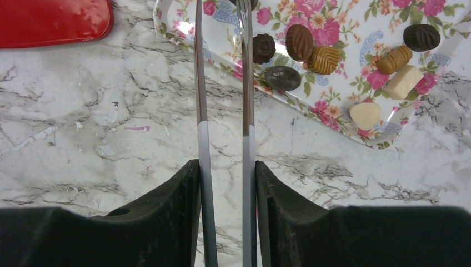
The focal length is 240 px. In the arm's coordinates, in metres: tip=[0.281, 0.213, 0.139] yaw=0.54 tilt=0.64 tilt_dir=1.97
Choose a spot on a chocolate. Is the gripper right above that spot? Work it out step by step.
Chocolate: pixel (422, 38)
Where the gripper would land: (221, 125)
Gap right in the picture ≈ 0.212 m
Gap up in the picture ≈ 0.089 m
Picture right, in the arm's axes = (cos(yaw), sin(yaw)) = (cos(0.54), sin(0.54)) = (0.858, 0.514)
Picture up, in the arm's axes = (-sin(yaw), cos(yaw)) = (-0.514, 0.858)
Move = gap right × picture right + gap up × picture up = 0.212 × (0.858, 0.514) + 0.089 × (-0.514, 0.858) = (0.136, 0.185) m
Goal = tip + move = (0.281, 0.213) + (0.136, 0.185) = (0.417, 0.398) m
Distance to move = √(0.136² + 0.185²) = 0.230 m
Lined up (within 0.02 m)? 0.230 ≥ 0.02, so no
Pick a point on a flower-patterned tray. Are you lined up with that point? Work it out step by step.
Flower-patterned tray: pixel (354, 26)
Where the gripper would land: (221, 125)
Gap right in the picture ≈ 0.141 m
Gap up in the picture ≈ 0.102 m
Picture right, in the arm's axes = (cos(yaw), sin(yaw)) = (cos(0.54), sin(0.54)) = (0.858, 0.514)
Picture up, in the arm's axes = (-sin(yaw), cos(yaw)) = (-0.514, 0.858)
Move = gap right × picture right + gap up × picture up = 0.141 × (0.858, 0.514) + 0.102 × (-0.514, 0.858) = (0.069, 0.160) m
Goal = tip + move = (0.281, 0.213) + (0.069, 0.160) = (0.350, 0.373) m
Distance to move = √(0.069² + 0.160²) = 0.174 m
Lined up (within 0.02 m)? 0.174 ≥ 0.02, so no
